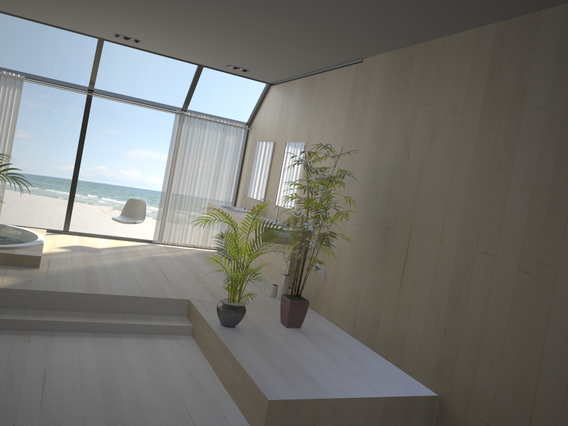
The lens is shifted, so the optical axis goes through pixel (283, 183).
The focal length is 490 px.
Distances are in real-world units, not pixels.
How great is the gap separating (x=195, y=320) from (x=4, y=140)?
4068mm

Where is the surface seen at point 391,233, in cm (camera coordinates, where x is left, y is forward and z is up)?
(-95, 433, -44)

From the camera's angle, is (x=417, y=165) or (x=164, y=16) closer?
(x=417, y=165)

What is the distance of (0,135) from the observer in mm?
6630

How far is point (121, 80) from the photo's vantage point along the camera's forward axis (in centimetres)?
1693

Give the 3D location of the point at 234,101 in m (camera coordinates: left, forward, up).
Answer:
(1.81, 17.91, 3.00)

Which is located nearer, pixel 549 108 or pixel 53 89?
pixel 549 108

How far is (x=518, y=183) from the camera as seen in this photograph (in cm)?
322

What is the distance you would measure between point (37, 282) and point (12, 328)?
0.60m

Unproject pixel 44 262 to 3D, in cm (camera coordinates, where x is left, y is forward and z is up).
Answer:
(260, 532, -85)

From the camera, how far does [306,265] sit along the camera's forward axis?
5.64m

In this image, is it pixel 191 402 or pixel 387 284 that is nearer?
pixel 191 402

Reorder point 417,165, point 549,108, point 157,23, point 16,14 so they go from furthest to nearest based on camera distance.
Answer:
point 16,14
point 157,23
point 417,165
point 549,108

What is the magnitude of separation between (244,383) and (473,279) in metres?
1.75

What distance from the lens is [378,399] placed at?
3330mm

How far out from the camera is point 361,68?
5.24 meters

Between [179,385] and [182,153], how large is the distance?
4588 millimetres

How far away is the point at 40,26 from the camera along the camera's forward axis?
51.5 ft

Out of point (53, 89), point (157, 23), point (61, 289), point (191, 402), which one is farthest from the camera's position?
point (53, 89)

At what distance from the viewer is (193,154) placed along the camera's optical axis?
768 cm

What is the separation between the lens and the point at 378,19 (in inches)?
157

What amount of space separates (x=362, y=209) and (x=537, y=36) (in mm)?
2165

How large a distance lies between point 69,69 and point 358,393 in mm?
15866
